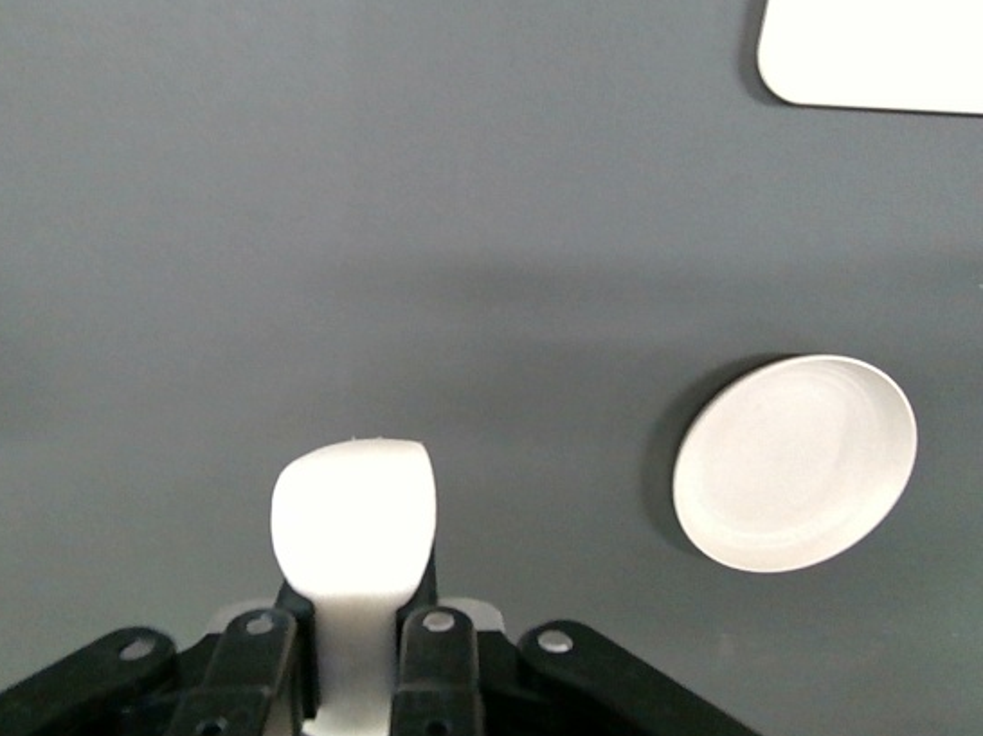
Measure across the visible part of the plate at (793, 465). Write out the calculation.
Actual size ≈ 19.7 cm
Edge pixels: (678, 513), (911, 413)
Size in the image = √((911 − 678)² + (513 − 413)²) = 254 px
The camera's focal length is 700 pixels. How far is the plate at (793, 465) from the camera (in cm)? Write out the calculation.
Depth = focal length × actual size / size in the image = 700 × 19.7 / 254 = 54.3 cm
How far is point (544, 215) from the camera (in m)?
0.486
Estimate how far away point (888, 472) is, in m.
0.567
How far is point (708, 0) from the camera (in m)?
0.444
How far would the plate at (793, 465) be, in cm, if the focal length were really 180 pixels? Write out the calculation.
Depth = focal length × actual size / size in the image = 180 × 19.7 / 254 = 14.0 cm
